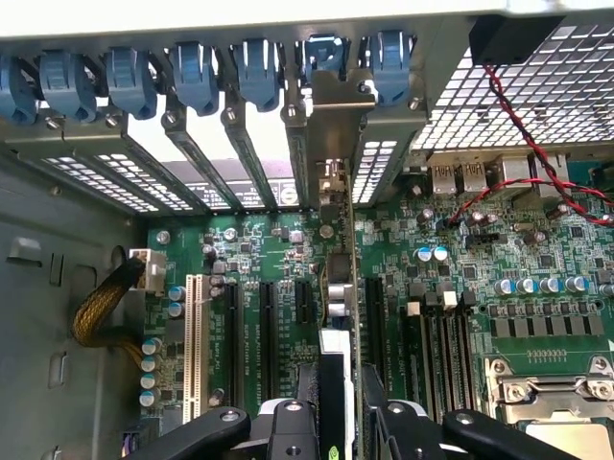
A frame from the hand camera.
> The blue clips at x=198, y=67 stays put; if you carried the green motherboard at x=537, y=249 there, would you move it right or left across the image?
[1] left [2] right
1
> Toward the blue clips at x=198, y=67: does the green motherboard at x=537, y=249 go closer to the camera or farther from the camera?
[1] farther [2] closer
2
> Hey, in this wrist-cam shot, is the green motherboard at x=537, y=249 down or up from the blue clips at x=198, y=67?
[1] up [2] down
2
